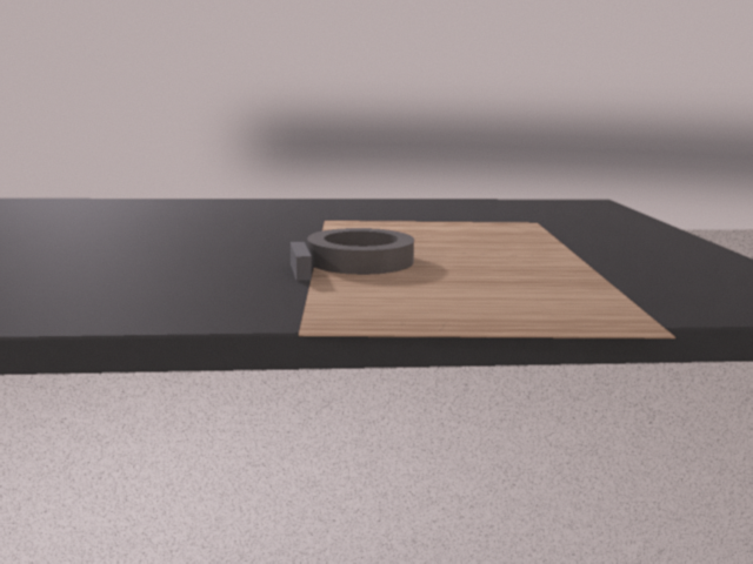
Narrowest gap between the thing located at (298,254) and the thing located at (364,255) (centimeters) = 0.4
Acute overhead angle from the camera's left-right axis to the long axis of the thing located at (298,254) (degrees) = 79
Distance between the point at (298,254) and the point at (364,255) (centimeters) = 6.3
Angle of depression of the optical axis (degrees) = 15
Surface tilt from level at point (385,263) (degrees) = 90
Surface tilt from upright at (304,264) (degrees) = 0
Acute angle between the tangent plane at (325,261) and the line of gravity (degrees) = 0
